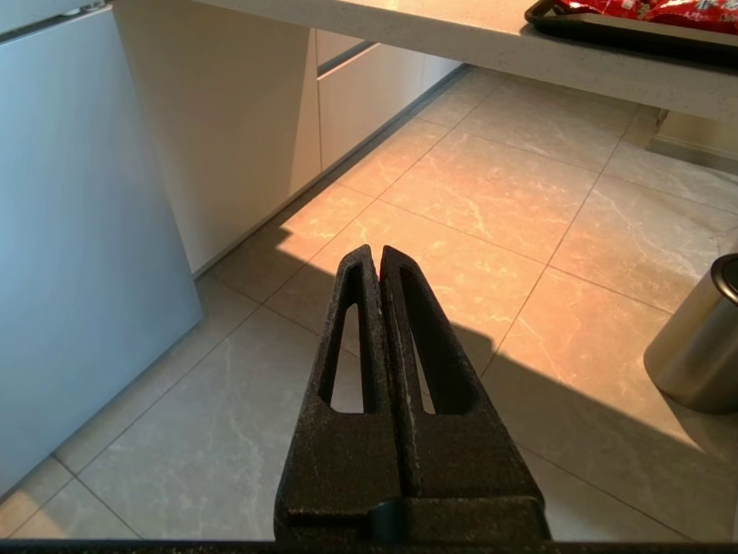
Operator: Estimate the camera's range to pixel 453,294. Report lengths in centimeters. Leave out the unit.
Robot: 147
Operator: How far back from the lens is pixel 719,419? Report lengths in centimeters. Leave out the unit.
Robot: 123
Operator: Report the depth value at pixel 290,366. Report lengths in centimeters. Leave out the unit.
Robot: 127
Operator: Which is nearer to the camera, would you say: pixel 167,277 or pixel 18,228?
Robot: pixel 18,228
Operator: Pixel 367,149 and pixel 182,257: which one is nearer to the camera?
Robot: pixel 182,257
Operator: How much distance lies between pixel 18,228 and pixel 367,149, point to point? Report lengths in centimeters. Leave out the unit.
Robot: 140
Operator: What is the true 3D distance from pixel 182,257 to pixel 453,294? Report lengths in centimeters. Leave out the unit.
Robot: 76
